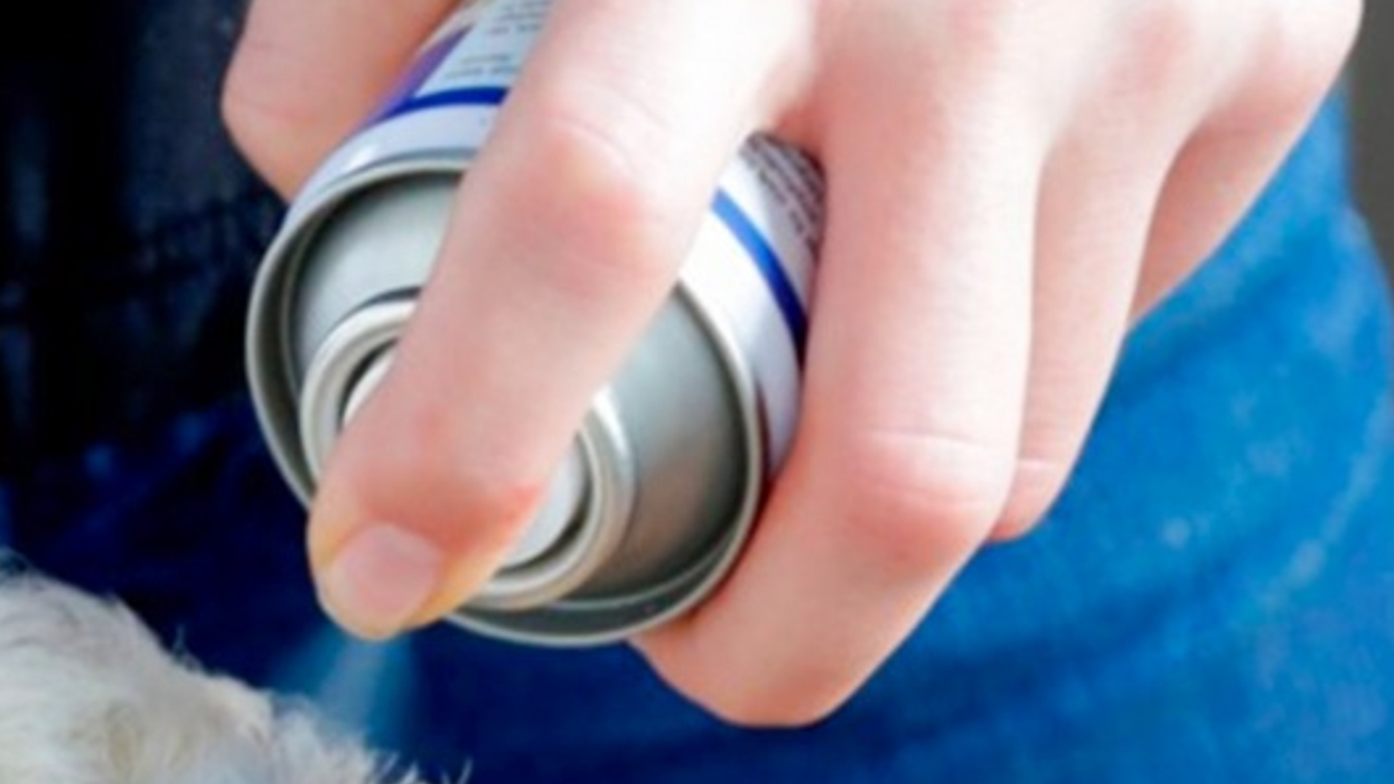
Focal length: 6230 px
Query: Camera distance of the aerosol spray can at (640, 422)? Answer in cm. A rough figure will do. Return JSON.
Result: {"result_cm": 72}
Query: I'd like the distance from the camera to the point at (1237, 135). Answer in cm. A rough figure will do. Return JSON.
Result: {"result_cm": 78}
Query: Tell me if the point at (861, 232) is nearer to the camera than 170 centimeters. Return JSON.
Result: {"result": true}
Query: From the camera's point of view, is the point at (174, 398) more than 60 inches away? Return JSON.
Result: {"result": false}
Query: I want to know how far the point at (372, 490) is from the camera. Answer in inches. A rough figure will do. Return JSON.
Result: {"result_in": 28}
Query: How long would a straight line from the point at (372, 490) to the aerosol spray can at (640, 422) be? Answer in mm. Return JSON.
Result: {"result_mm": 36}
